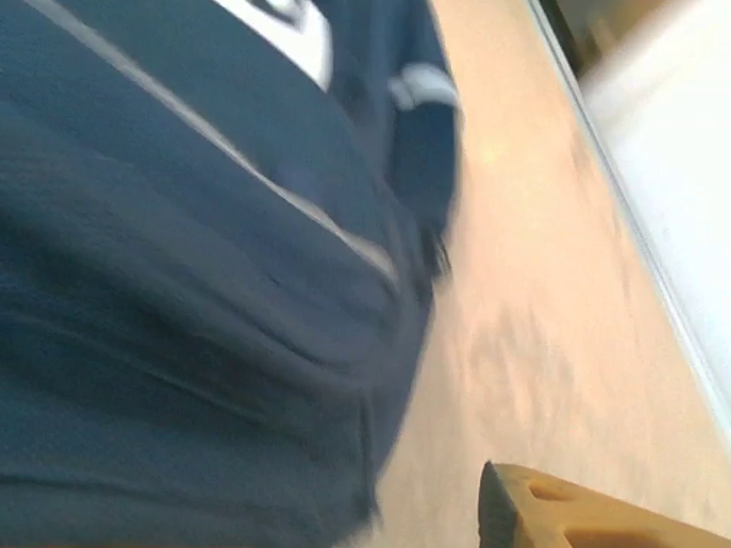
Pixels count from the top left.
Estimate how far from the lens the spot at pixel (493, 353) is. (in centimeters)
27.9 cm
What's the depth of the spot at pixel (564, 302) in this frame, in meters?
0.321 m
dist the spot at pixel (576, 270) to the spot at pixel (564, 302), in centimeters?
3.0 cm
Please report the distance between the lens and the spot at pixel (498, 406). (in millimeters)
265 mm
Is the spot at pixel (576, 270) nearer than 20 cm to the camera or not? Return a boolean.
false
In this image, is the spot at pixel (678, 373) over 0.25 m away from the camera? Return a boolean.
true
